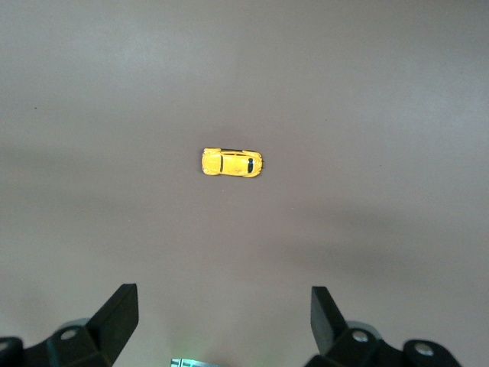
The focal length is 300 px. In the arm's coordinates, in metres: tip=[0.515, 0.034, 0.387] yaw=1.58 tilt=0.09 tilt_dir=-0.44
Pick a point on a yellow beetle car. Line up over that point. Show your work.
Yellow beetle car: pixel (245, 164)
Spot straight below the gripper: (246, 178)
Gap right in the picture ≈ 0.000 m
Gap up in the picture ≈ 0.027 m
Picture right, in the arm's axes = (cos(yaw), sin(yaw)) = (cos(1.58), sin(1.58)) = (-0.009, 1.000)
Picture up, in the arm's axes = (-sin(yaw), cos(yaw)) = (-1.000, -0.009)
Move = gap right · picture right + gap up · picture up = 0.000 · (-0.009, 1.000) + 0.027 · (-1.000, -0.009) = (-0.027, 0.000) m
New position = tip + move = (0.515, 0.034) + (-0.027, 0.000) = (0.488, 0.034) m
Distance to move = √((-0.027)² + 0.000²) = 0.027 m
Lined up to begin with (within 0.02 m)? 0.027 ≥ 0.02, so no
